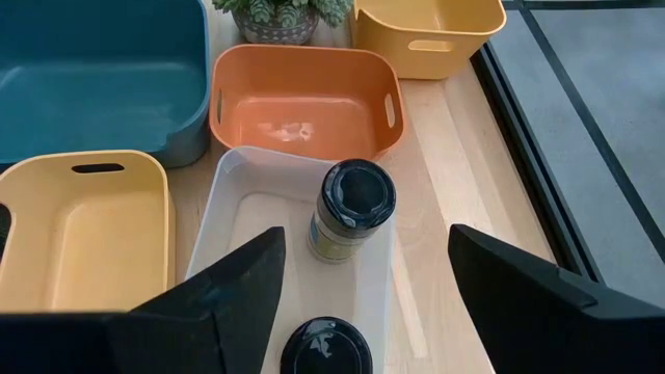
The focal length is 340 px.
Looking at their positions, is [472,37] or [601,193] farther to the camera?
[601,193]

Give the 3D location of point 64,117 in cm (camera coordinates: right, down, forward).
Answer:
(-24.0, -6.1, 29.6)

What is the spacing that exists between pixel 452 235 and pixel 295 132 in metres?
0.243

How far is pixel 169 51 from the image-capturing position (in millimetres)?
323

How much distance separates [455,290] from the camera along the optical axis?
0.291 meters

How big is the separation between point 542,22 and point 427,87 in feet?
6.149

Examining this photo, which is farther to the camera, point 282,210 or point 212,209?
point 282,210

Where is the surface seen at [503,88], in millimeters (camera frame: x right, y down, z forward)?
(188, -107, 368)

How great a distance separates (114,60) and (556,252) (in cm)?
46.2

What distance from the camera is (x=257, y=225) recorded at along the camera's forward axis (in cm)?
28.6

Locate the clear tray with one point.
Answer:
(234,203)

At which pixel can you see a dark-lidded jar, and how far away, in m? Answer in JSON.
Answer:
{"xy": [353, 209], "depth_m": 0.192}

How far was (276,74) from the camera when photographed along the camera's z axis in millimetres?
314

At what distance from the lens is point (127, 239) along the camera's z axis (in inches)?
10.34

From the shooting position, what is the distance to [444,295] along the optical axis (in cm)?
28.7

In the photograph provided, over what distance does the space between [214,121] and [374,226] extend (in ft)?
0.491

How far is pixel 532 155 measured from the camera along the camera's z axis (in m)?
0.341

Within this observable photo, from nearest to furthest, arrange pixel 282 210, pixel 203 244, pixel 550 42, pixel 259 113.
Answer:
pixel 203 244, pixel 282 210, pixel 259 113, pixel 550 42

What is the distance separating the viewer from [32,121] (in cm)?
29.1
